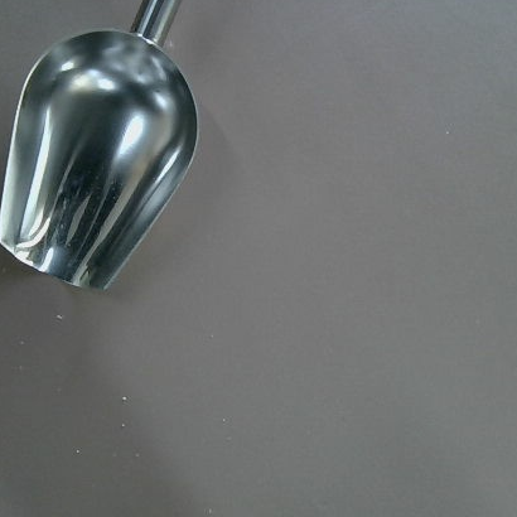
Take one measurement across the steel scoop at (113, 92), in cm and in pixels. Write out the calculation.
Actual size ≈ 8.9 cm
Edges: (26, 79), (194, 106)
Size in pixels = √((194 − 26)² + (106 − 79)²) = 170 px
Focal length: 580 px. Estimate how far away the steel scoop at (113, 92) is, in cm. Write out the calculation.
Distance = focal length × actual size / size in pixels = 580 × 8.9 / 170 = 30.4 cm
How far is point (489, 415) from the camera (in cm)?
35.1
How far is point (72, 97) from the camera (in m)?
0.31
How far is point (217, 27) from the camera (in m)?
0.34
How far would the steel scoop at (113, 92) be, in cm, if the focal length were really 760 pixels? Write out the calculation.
Distance = focal length × actual size / size in pixels = 760 × 8.9 / 170 = 39.8 cm
